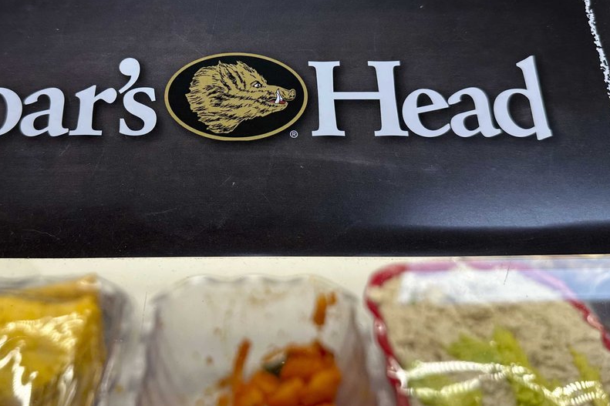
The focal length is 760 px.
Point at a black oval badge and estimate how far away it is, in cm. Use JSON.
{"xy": [236, 96], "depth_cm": 41.1}
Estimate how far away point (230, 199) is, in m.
0.386
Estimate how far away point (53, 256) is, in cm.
37.3
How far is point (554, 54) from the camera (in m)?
0.429
